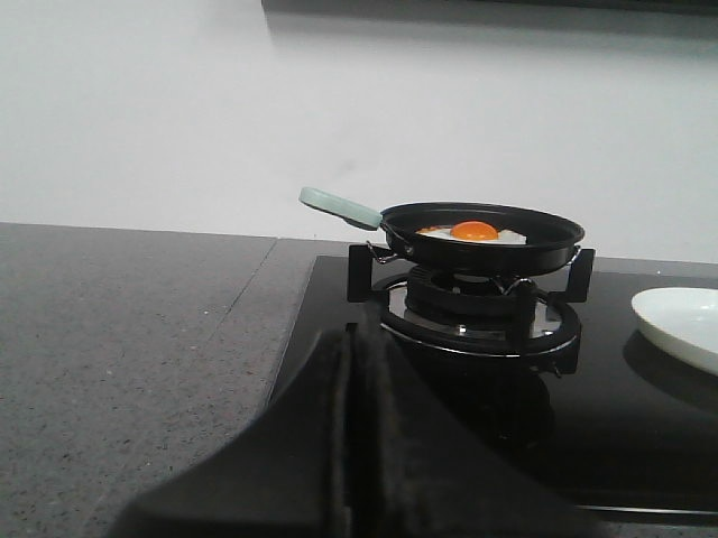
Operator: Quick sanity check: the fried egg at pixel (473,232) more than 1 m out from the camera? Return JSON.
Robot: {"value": false}
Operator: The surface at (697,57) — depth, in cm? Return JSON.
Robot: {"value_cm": 68.9}
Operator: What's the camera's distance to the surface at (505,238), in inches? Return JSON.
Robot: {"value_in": 18.4}
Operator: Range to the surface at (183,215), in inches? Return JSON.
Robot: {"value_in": 29.3}
